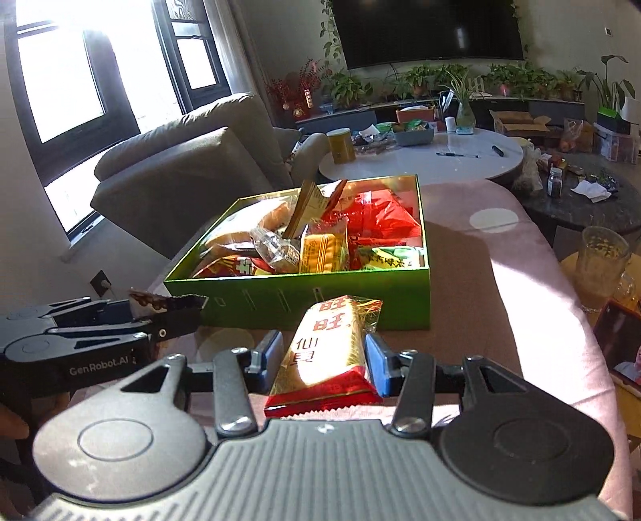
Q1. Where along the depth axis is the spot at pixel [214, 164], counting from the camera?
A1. 0.575 meters

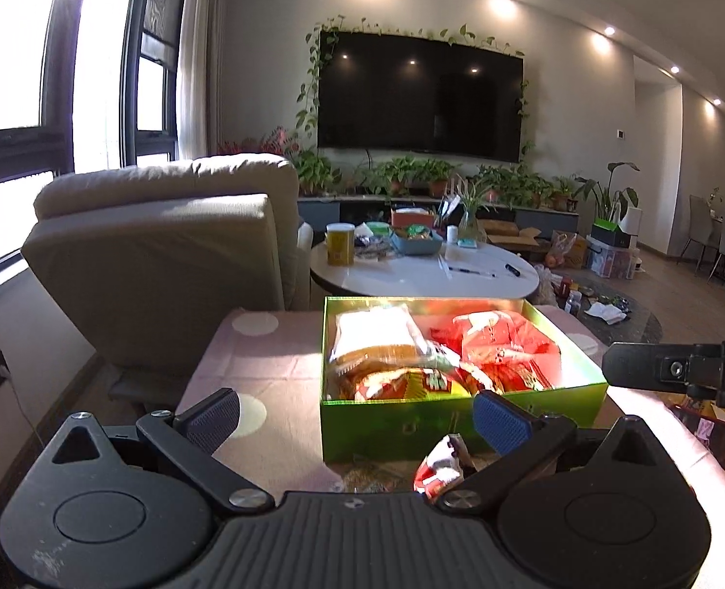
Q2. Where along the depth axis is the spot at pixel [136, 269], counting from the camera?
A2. 0.561 meters

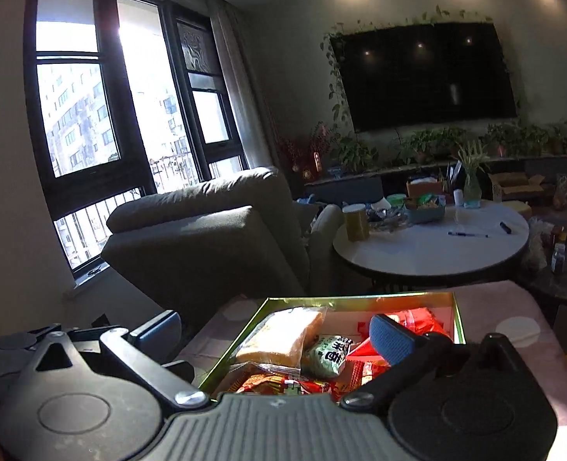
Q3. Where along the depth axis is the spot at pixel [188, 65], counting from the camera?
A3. 1.865 meters

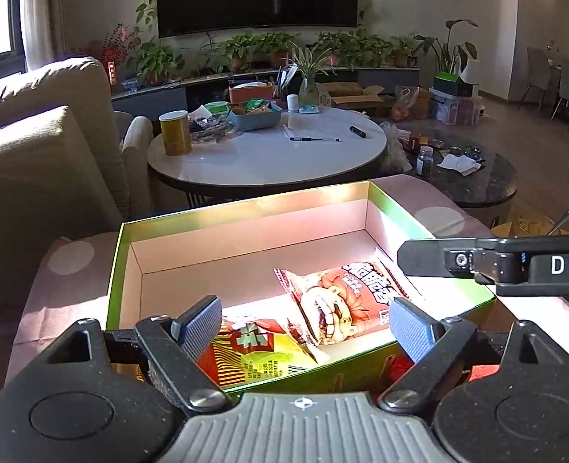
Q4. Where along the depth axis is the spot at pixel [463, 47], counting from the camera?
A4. 2.569 meters

